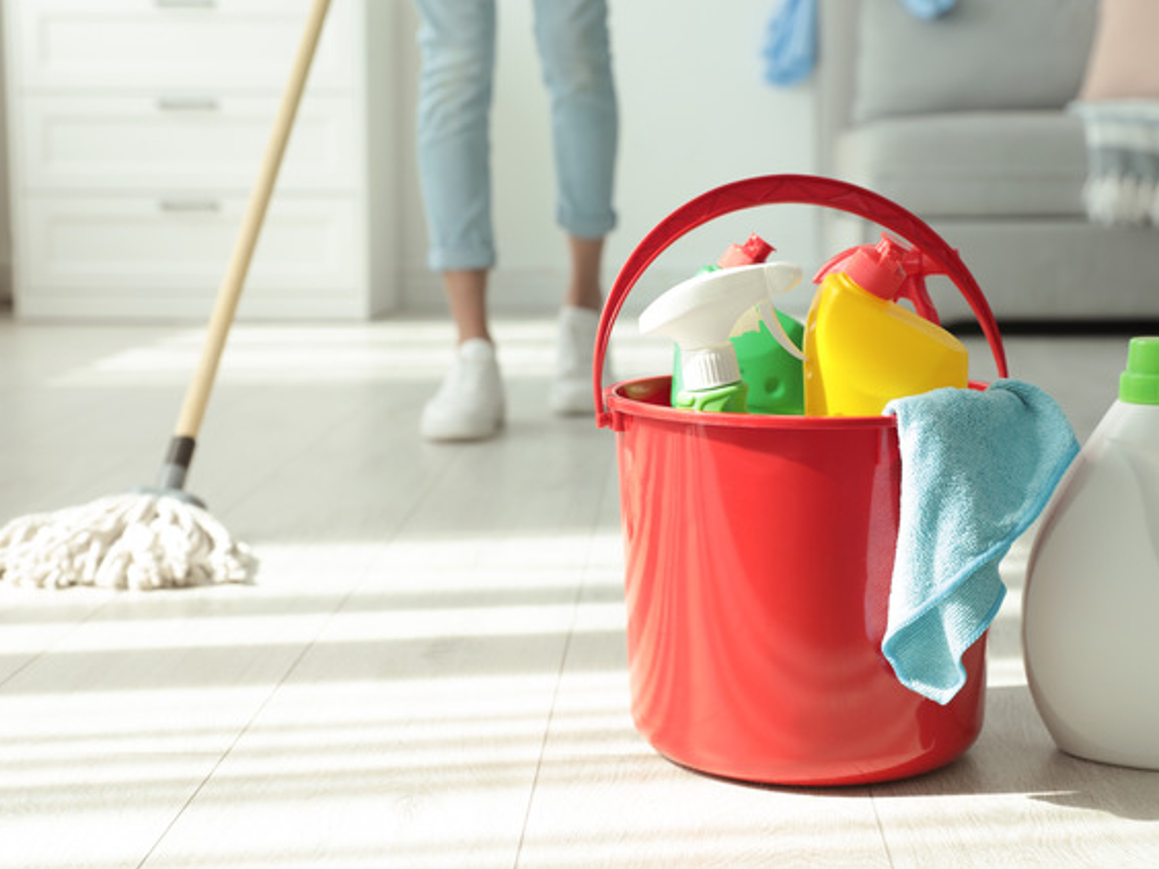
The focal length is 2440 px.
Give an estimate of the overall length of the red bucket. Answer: 41 cm
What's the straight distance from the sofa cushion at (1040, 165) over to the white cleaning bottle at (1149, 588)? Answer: 300 cm
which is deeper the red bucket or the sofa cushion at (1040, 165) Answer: the sofa cushion
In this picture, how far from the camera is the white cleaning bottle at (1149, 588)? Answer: 165 cm
